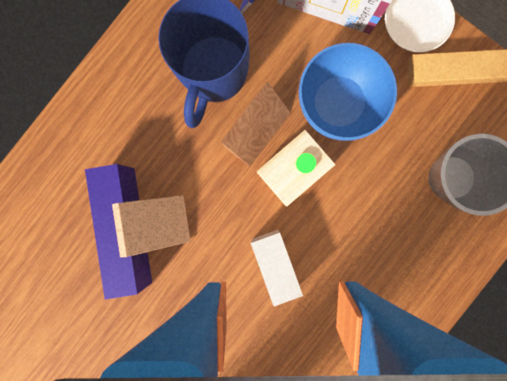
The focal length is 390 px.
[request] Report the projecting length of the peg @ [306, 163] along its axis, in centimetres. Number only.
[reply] 0.8
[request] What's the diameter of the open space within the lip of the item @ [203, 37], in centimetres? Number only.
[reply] 7.8
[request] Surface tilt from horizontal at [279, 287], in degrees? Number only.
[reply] 0
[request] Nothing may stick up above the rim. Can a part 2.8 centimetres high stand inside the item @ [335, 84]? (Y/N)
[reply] Y.
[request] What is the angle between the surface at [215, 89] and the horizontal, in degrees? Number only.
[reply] 89
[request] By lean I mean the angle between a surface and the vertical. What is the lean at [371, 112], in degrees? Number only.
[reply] 37
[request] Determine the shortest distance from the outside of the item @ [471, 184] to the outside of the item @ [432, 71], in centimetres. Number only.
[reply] 7.1
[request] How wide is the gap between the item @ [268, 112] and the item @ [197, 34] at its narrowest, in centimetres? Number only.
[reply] 2.3
